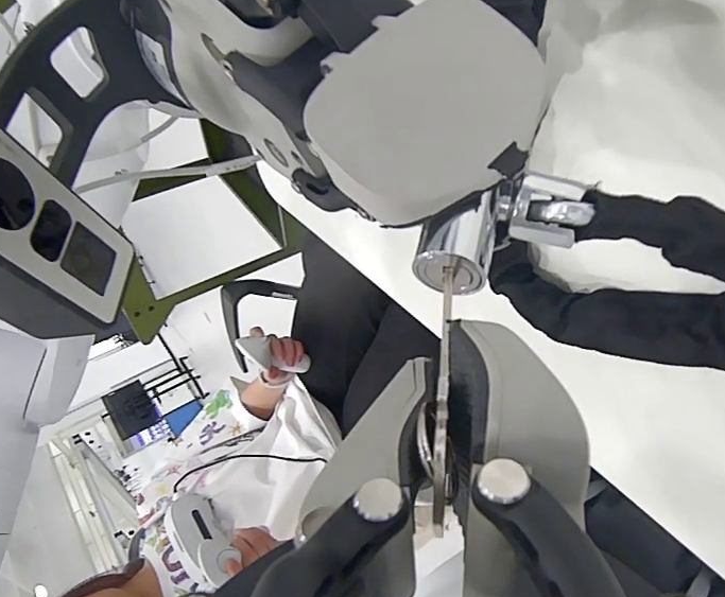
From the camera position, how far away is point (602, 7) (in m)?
0.191

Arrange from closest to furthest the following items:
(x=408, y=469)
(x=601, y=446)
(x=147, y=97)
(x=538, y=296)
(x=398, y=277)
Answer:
(x=408, y=469), (x=147, y=97), (x=538, y=296), (x=601, y=446), (x=398, y=277)

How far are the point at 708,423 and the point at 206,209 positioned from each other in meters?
1.123

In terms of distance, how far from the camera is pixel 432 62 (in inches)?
4.82

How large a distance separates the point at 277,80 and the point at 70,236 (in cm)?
7.4

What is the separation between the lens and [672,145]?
7.40 inches

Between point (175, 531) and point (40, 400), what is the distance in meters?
0.538

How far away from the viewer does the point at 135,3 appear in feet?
0.625

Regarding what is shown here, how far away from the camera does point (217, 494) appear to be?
92.0 centimetres

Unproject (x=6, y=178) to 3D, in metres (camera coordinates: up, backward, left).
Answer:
(0.029, -0.145, 0.089)

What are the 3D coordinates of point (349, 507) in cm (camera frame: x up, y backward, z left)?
(-3.5, -8.2, 0.3)

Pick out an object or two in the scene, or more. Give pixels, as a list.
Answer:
- silver key [446,333]

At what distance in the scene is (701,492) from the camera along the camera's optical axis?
24.9 cm

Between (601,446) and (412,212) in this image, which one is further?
(601,446)

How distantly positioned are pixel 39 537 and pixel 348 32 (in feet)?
19.622

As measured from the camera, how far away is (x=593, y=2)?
193 millimetres

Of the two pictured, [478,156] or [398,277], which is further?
[398,277]

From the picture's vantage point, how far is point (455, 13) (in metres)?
0.126
